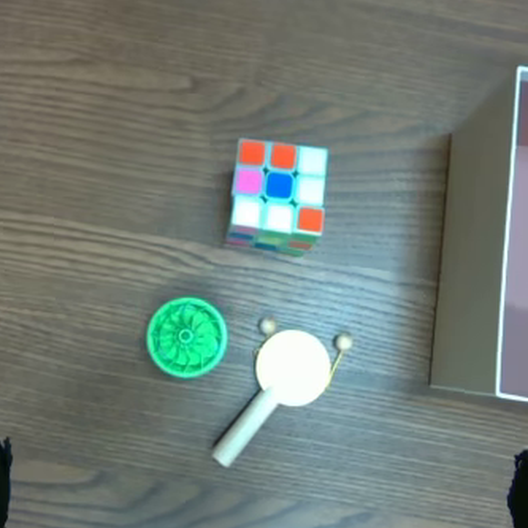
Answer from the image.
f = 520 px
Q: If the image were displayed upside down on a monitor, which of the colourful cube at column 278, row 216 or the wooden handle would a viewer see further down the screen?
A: the colourful cube
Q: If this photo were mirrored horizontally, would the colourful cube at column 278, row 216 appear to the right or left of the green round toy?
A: left
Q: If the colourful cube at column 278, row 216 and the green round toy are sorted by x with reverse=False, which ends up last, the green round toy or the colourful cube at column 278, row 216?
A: the colourful cube
